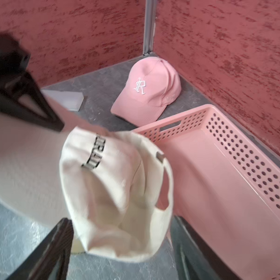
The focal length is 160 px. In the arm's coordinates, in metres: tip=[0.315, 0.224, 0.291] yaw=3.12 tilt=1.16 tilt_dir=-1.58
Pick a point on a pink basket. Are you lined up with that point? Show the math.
Pink basket: pixel (262, 169)
Spot straight below the gripper: (124, 250)
Offset right in the image ≈ 0.297 m
Offset up in the image ≈ 0.146 m
Image right, in the arm's axes = (cos(yaw), sin(yaw)) = (cos(3.12), sin(3.12)) = (-1.000, 0.022)
Image up, in the arm's axes = (-sin(yaw), cos(yaw)) = (-0.022, -1.000)
Move = offset right · image right + offset up · image up = 0.297 · (-1.000, 0.022) + 0.146 · (-0.022, -1.000) = (-0.300, -0.139) m
Target = tip + move = (0.315, 0.224) + (-0.300, -0.139) = (0.015, 0.085) m
Length of the move = √((-0.300)² + (-0.139)²) = 0.331 m
Lined up (within 0.02 m)? 0.331 ≥ 0.02, so no
